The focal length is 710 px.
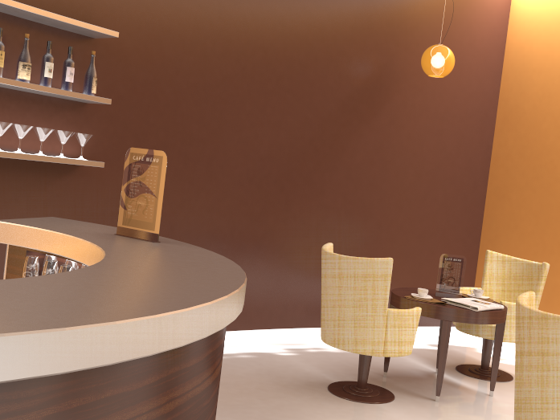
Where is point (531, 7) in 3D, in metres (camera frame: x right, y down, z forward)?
(2.53, -2.04, 7.09)

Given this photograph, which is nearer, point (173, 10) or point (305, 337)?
point (173, 10)

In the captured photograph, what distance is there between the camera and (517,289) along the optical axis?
6163 millimetres

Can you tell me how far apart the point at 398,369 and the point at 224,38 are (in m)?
3.02

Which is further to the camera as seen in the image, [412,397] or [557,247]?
[557,247]

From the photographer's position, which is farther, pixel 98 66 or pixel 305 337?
pixel 305 337

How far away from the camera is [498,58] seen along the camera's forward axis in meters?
7.35

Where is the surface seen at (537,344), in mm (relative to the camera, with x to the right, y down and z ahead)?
(1202, 629, 3296)

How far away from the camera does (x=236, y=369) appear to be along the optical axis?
528cm

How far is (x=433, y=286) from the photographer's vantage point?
725cm

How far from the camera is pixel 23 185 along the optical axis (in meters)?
4.62

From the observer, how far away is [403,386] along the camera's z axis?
533 centimetres

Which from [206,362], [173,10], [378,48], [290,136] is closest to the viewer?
[206,362]

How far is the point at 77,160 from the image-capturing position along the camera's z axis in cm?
461

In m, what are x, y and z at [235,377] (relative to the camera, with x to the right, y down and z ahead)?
(-0.31, 1.19, 5.10)

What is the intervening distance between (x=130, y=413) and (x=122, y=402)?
49 millimetres

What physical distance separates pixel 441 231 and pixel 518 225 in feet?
2.48

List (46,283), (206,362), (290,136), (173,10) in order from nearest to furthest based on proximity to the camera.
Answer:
(46,283)
(206,362)
(173,10)
(290,136)

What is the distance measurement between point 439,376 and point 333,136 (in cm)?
242

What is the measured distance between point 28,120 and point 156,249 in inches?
81.3

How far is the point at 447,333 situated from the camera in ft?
16.4

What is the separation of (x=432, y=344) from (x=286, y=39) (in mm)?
3221

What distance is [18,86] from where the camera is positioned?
422cm
